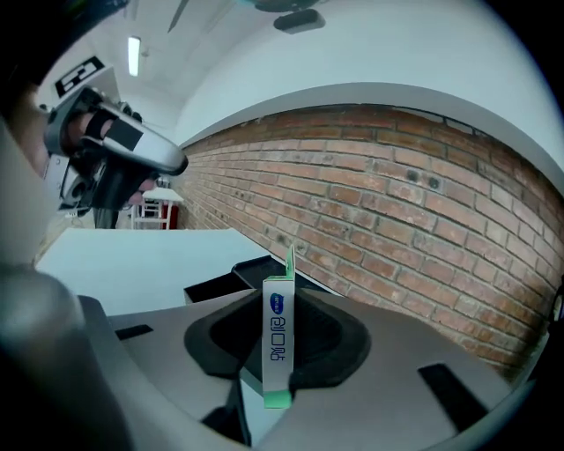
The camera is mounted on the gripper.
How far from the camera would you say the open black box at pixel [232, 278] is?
27 cm from the camera.
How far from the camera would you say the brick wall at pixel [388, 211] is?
34 cm from the camera.
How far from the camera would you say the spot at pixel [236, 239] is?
63 cm from the camera.
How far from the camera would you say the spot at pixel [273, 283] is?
9 cm from the camera.
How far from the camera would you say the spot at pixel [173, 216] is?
158 cm from the camera.
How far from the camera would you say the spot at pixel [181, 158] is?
9 cm from the camera.
